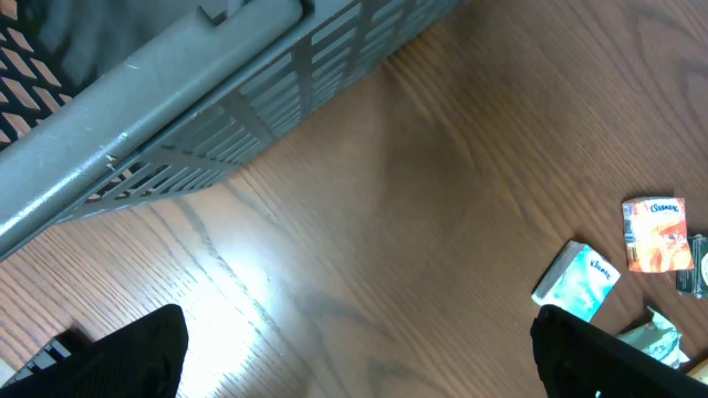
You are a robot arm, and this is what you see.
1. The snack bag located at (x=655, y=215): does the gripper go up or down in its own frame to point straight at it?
down
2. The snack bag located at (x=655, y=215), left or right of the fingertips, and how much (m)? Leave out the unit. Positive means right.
+0.297
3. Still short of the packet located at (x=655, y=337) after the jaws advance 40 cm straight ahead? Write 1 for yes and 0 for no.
0
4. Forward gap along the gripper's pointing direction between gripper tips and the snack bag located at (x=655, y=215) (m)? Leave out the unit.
0.241
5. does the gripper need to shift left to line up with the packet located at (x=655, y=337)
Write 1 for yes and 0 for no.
0
